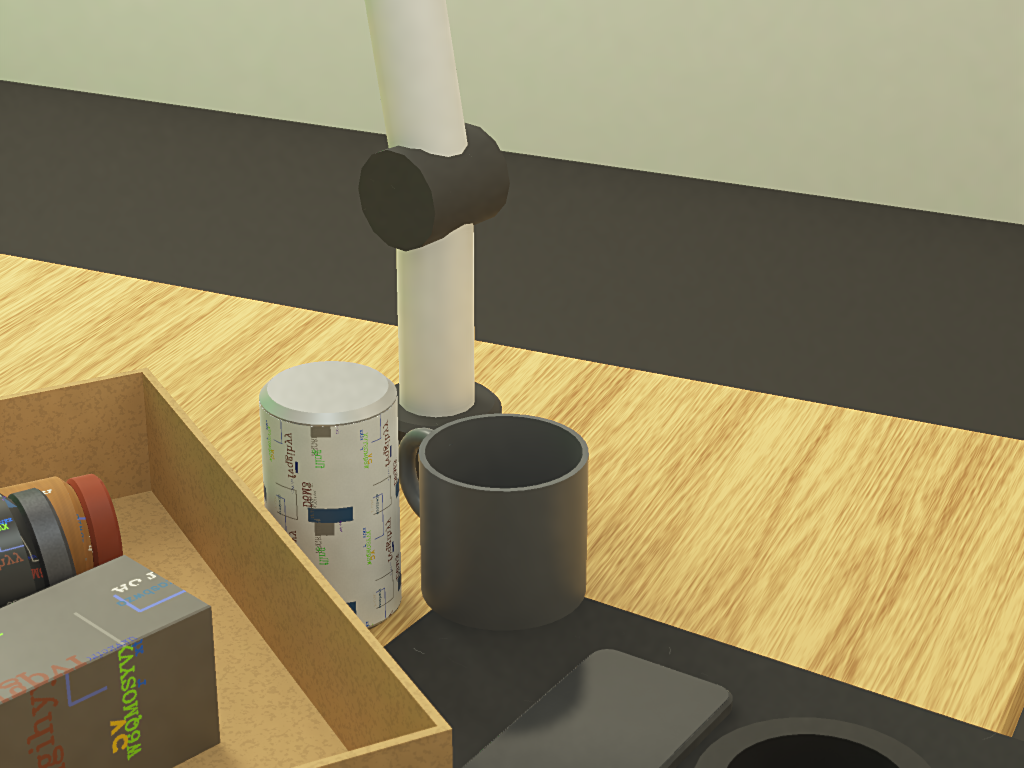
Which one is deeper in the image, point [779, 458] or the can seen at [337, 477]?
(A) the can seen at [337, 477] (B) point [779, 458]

B

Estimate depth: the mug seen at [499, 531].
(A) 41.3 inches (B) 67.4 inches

A

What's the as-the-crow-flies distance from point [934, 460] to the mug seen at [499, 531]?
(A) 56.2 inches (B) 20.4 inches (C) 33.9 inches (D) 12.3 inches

D

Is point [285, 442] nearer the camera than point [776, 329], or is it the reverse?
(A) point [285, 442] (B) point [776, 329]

A

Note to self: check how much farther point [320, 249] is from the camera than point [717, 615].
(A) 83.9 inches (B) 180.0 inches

A

